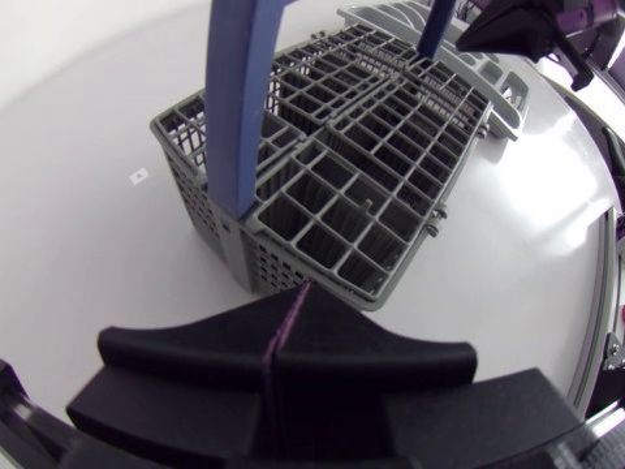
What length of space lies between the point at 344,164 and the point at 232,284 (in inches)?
5.33

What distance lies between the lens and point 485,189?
31.6 centimetres

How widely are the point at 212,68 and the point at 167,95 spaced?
309mm

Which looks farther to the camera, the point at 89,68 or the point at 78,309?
the point at 89,68

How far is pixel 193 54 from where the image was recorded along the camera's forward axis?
36.3 centimetres

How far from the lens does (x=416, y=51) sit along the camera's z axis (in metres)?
0.198

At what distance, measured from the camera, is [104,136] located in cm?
27.1

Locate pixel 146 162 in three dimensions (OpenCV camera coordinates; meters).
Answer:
(-0.172, -0.071, 0.264)

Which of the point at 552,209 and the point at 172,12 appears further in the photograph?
the point at 172,12

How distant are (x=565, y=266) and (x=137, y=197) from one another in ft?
1.673

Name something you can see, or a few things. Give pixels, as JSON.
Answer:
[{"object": "basket", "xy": [333, 183]}]

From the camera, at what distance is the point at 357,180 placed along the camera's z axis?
0.463 feet

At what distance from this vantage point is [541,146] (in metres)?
0.400

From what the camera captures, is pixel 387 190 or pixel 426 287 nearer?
pixel 387 190

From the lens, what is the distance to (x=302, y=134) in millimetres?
143

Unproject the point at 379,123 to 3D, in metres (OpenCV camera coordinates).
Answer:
(0.040, -0.067, 0.166)

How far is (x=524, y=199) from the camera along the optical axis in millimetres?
322

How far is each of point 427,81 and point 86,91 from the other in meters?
0.449
